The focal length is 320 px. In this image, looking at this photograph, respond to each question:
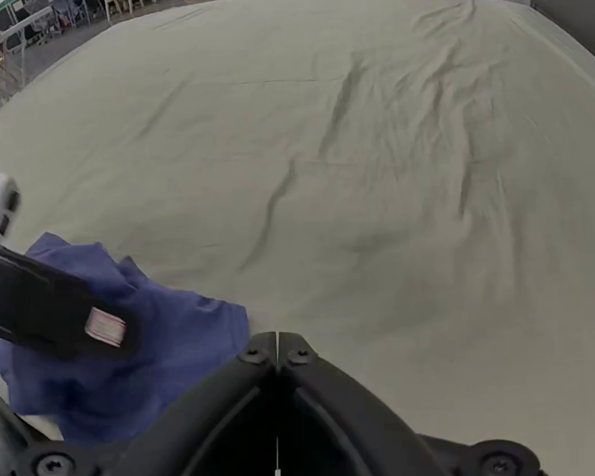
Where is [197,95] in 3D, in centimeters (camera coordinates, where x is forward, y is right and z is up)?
(53.9, -18.5, 26.3)

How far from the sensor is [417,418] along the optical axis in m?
0.21

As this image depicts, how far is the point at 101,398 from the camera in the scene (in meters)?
0.22

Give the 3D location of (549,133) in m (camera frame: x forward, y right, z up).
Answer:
(0.376, 0.387, 0.141)

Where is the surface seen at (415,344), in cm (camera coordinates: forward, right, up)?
(24.7, 9.7, -8.9)

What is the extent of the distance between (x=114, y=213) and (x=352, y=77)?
442mm

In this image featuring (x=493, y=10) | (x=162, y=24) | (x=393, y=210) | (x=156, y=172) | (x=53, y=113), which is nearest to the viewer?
(x=393, y=210)

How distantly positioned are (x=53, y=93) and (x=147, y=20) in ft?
2.15

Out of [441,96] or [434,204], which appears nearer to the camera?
[434,204]

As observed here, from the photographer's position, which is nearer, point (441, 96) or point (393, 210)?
point (393, 210)

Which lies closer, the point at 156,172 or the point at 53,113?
the point at 156,172

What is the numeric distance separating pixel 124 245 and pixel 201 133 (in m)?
0.21

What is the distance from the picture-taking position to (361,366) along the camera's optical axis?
0.24m

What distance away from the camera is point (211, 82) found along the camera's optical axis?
0.56 m

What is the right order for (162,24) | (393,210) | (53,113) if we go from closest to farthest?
1. (393,210)
2. (53,113)
3. (162,24)

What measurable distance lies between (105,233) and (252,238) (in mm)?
196

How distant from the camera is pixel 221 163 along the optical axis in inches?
16.13

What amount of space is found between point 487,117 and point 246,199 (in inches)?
14.74

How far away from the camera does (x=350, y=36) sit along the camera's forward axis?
0.64 meters

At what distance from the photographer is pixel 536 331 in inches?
9.08

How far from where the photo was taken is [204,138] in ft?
1.47

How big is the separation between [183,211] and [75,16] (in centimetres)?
682.6

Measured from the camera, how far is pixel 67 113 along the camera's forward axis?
23.98 inches
